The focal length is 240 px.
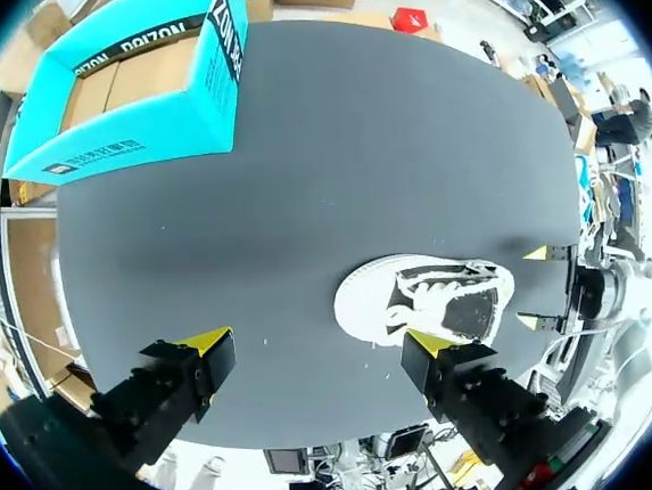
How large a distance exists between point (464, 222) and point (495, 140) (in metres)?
0.170

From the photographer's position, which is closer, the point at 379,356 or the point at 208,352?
the point at 208,352

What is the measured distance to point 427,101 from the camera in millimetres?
284

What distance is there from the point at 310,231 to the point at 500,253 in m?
0.311

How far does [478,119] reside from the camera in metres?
0.299

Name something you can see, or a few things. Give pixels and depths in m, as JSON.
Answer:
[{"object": "shoe", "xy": [431, 303], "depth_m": 0.218}]

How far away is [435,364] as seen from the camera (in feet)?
0.219

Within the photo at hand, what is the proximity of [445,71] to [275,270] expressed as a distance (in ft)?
1.343

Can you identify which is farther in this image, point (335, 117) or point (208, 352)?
point (335, 117)

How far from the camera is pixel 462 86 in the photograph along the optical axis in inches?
11.47

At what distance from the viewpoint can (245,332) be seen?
27.2cm

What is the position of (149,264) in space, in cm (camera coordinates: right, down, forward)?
(-22.5, 2.5, 24.7)

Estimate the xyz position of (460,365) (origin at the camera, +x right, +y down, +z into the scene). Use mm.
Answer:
(41, 36, 58)

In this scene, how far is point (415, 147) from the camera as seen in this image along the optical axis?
28.6 cm

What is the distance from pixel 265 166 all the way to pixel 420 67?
287 mm

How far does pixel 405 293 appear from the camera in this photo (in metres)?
0.234

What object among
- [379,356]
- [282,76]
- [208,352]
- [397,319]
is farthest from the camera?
[379,356]

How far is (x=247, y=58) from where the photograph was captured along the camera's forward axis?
24.4cm
